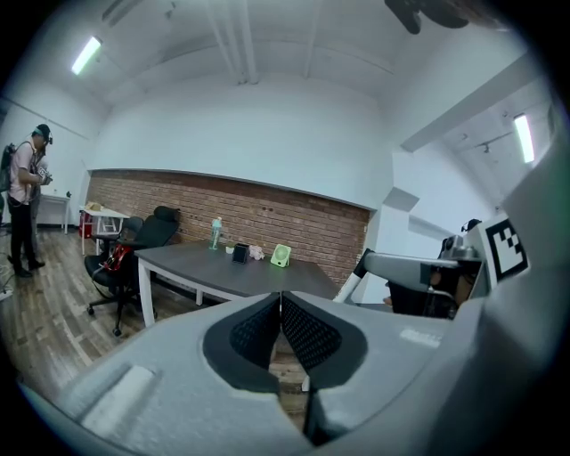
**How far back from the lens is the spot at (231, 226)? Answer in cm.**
136 centimeters

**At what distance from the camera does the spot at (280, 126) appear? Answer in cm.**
124 centimeters

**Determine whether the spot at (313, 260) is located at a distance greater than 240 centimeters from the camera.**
no

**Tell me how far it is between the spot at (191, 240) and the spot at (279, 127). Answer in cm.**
157 centimeters

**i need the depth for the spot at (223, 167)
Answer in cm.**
123 centimeters

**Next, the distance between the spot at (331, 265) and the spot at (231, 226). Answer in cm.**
115 centimeters

